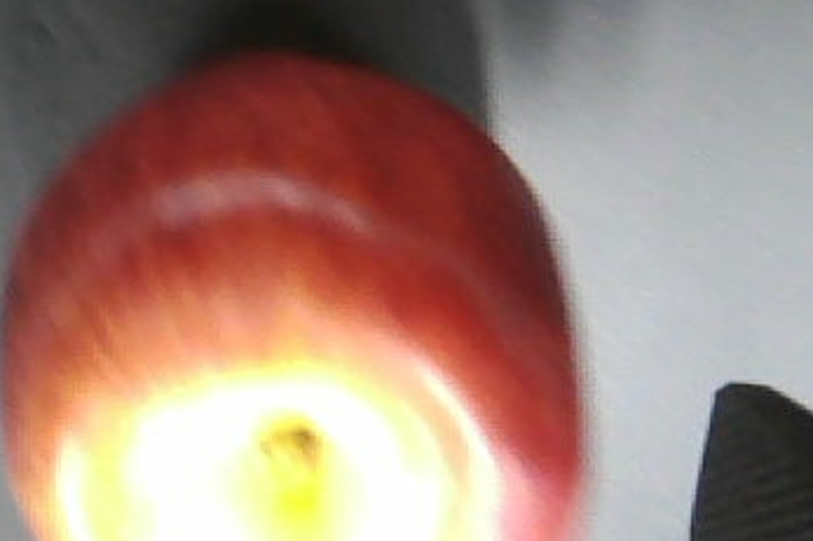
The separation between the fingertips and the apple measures 0.6 centimetres.
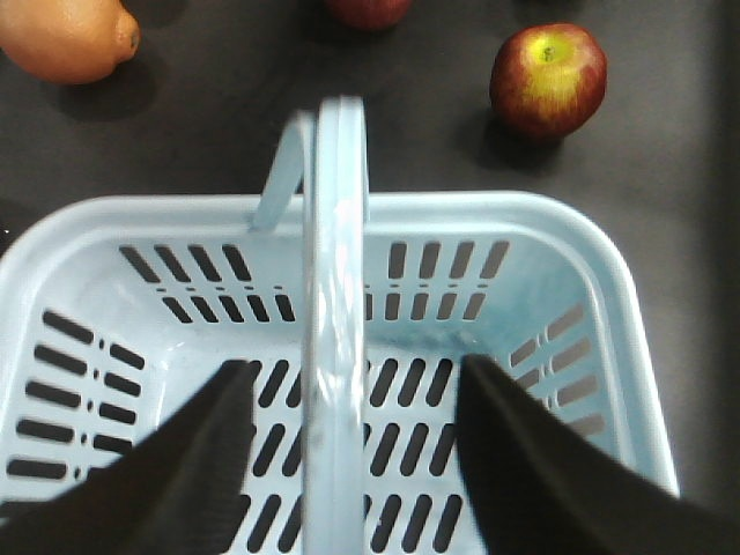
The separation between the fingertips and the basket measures 22.2 centimetres.
